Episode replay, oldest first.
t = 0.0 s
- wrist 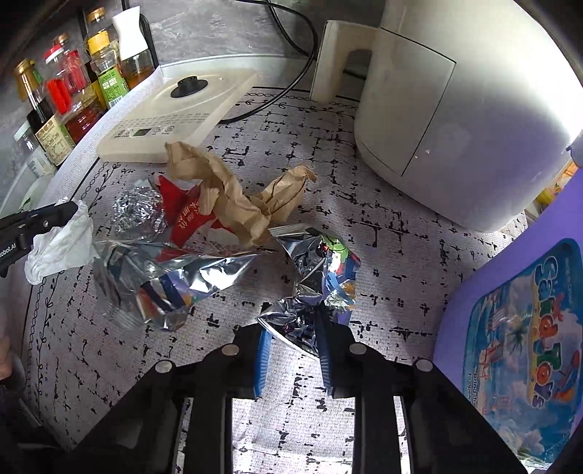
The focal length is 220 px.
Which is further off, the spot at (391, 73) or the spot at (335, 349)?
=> spot at (391, 73)
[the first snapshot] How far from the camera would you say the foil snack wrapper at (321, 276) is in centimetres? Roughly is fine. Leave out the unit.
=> 12
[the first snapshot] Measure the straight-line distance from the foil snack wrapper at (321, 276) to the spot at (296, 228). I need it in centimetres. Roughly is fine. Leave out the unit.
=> 3
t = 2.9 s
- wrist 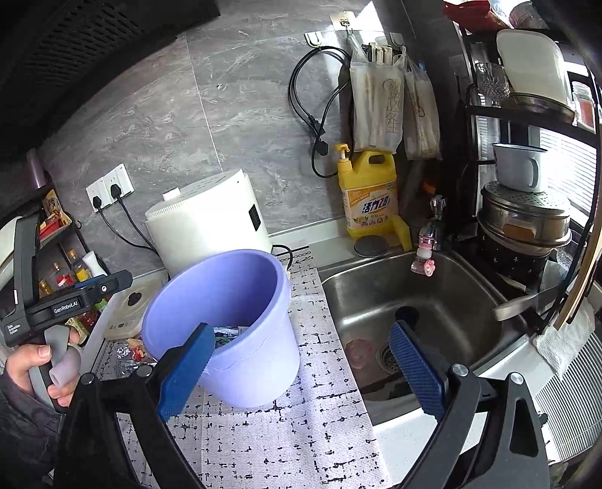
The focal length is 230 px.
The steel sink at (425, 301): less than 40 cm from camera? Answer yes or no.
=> No.
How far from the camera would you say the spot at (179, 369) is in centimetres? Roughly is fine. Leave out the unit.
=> 8
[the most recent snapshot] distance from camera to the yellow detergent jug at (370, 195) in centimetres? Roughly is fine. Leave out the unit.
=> 51
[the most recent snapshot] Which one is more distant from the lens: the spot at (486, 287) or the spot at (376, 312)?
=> spot at (376, 312)
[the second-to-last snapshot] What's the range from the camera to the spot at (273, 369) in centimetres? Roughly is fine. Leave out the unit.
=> 12
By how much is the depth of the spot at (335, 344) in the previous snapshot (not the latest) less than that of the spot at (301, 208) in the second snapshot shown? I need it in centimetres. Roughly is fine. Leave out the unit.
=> 51
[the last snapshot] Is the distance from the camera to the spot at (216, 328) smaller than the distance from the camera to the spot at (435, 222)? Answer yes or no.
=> Yes.
